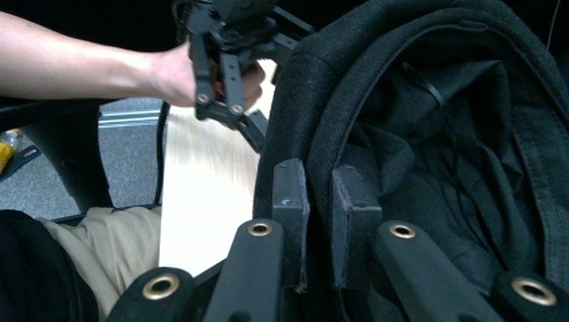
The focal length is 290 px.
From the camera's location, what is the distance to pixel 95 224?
40.9cm

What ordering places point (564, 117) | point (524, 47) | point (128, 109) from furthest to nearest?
point (128, 109), point (564, 117), point (524, 47)

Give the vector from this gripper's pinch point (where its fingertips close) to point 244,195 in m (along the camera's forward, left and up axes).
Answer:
(0.222, 0.054, -0.033)

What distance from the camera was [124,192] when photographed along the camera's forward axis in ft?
3.574

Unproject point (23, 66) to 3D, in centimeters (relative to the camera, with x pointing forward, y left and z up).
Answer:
(28.6, 25.7, 9.3)

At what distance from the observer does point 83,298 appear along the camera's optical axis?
0.320 m

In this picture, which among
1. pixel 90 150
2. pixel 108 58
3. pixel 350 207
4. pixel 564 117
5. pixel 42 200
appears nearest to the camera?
pixel 350 207

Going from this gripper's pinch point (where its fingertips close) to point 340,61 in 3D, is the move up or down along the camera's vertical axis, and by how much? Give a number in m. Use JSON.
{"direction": "up", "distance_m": 0.040}

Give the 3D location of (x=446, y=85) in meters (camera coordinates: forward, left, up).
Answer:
(0.168, -0.094, 0.044)

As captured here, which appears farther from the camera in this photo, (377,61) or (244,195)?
(244,195)

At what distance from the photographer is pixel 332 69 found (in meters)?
0.097

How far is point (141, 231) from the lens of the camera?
1.312 feet

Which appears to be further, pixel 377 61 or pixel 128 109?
pixel 128 109

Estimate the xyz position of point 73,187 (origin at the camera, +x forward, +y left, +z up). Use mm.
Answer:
(495, 361, -45)

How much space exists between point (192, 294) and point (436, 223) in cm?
18.9

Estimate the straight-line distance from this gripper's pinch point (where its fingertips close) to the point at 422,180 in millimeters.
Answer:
126

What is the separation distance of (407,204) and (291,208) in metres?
0.149

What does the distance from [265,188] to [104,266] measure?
0.359 meters

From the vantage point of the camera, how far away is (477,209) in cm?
20.4

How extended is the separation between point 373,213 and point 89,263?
39.7cm

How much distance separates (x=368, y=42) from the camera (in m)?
0.102

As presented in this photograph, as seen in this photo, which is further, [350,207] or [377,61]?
[377,61]

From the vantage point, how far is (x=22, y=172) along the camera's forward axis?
3.802 ft

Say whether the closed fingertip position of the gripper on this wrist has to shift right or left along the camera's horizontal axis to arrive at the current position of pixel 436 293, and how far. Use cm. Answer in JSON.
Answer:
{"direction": "right", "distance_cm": 1.8}

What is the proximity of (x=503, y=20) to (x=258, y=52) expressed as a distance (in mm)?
152

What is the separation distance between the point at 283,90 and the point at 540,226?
205 mm

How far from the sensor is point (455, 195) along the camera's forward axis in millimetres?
206
